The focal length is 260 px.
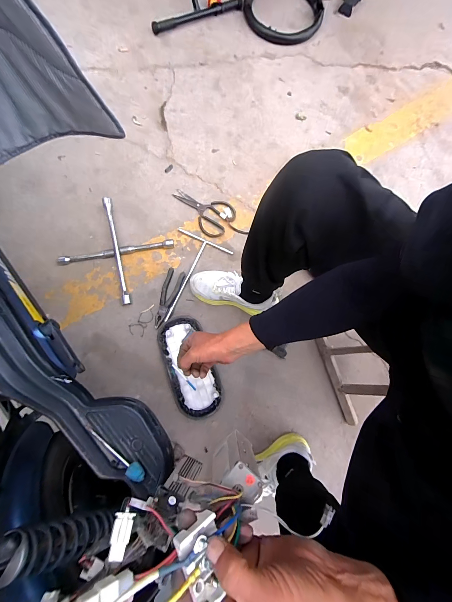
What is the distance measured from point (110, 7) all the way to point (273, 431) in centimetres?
157.9

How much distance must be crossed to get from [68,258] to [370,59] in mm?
1347

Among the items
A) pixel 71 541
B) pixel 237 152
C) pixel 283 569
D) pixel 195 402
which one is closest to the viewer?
pixel 283 569

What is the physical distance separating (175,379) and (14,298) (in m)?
0.417

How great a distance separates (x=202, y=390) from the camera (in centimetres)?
71.9

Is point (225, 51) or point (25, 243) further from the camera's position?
point (225, 51)

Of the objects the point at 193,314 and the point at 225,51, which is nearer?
the point at 193,314

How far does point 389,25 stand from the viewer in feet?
3.445

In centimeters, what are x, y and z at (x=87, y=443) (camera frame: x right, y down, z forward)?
(-22.0, 22.8, 41.1)

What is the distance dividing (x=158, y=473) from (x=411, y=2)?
188.5cm

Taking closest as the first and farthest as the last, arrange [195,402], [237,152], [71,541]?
[71,541]
[195,402]
[237,152]

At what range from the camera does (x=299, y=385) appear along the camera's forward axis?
2.503 ft

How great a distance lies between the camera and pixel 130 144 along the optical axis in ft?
2.939

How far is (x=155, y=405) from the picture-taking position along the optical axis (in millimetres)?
725

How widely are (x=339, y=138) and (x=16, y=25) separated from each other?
94.0cm

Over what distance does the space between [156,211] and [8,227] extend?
0.454 meters

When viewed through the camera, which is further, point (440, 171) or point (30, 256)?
point (440, 171)

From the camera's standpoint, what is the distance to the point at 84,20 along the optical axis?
3.114 ft

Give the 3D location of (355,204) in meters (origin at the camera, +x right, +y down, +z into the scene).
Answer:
(0.163, -0.122, 0.325)

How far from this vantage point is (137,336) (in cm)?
77.0

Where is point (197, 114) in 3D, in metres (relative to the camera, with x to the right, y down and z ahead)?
(-0.104, -0.677, 0.934)

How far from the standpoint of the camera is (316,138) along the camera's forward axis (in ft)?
3.098

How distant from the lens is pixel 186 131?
918 mm
